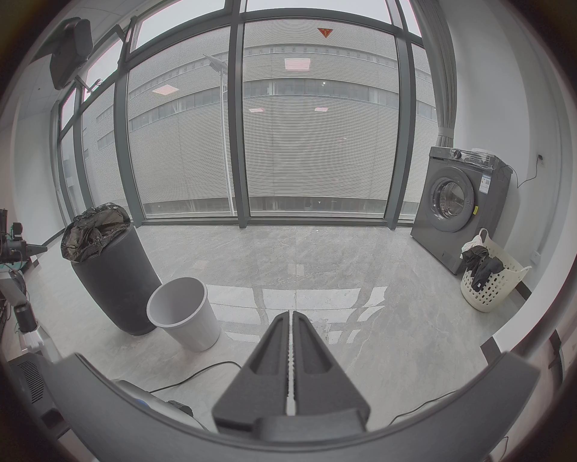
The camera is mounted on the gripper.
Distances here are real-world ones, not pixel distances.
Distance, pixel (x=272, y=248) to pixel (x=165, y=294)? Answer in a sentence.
It comes to 75.0 cm.
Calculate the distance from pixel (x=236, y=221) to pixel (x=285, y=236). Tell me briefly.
roughly 55.0 cm
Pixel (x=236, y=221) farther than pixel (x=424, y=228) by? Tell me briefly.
Close to 44.5 cm.
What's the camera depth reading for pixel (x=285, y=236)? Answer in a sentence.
I'd estimate 128.9 cm.
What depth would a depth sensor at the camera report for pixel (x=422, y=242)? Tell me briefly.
Somewhere near 108.4 cm.
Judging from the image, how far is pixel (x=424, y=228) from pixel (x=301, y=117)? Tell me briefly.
~140.1 cm
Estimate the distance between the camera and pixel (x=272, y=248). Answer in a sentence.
It's about 112.8 cm away.
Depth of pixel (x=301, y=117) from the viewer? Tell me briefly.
Close to 111.3 cm.
